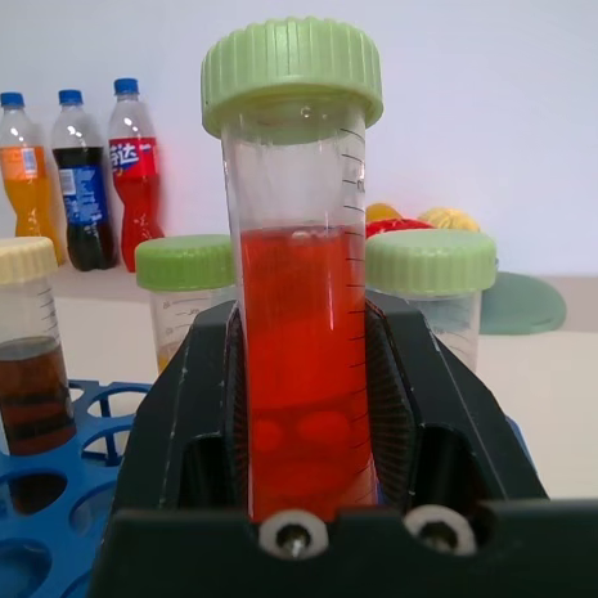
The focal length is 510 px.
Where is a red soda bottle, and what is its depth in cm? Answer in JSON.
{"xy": [131, 142], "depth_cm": 65.2}
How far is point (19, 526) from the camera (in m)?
0.141
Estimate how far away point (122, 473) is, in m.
0.066
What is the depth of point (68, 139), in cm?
68.6
